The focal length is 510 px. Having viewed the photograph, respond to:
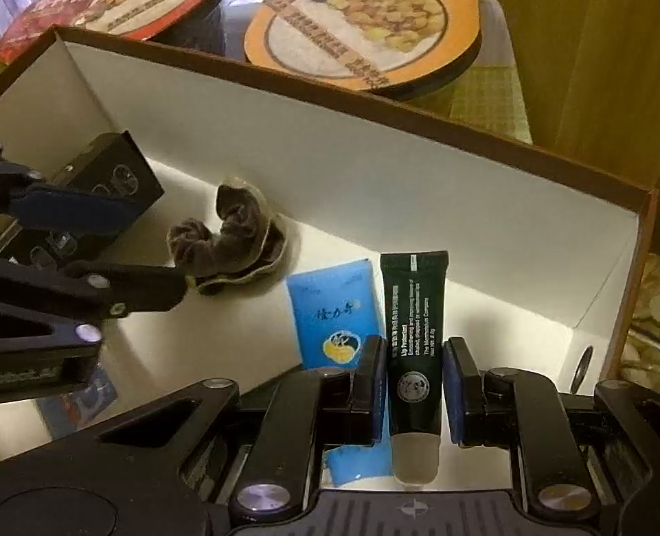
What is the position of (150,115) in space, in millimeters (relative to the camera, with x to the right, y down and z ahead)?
(-111, -89, 288)

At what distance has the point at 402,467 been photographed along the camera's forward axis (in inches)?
5.31

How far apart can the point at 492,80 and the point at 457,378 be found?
0.934ft

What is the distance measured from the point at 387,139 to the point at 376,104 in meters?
0.017

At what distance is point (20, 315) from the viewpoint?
0.112 meters

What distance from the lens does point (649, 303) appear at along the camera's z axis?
54.4cm

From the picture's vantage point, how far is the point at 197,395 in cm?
9.0

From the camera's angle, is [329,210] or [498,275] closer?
[498,275]

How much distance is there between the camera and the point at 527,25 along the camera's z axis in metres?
0.425

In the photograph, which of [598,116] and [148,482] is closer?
[148,482]

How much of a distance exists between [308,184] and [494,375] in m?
0.174

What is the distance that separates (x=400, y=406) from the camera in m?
0.137

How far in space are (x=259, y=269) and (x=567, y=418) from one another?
21.7 centimetres

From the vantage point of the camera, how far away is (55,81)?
0.288m

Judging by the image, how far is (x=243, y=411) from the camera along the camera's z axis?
88 millimetres

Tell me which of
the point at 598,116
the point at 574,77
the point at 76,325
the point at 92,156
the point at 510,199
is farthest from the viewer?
the point at 598,116

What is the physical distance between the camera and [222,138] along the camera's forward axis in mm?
263

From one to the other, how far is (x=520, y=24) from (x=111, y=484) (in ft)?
1.620

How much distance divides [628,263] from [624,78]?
0.433 m

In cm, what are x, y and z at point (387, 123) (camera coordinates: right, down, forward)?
(2.0, -5.3, 18.5)

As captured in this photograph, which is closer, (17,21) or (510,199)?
(510,199)

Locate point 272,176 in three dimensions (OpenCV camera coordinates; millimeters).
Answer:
(-31, -48, 270)

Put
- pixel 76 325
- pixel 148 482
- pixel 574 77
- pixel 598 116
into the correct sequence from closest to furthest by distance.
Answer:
pixel 148 482 → pixel 76 325 → pixel 574 77 → pixel 598 116
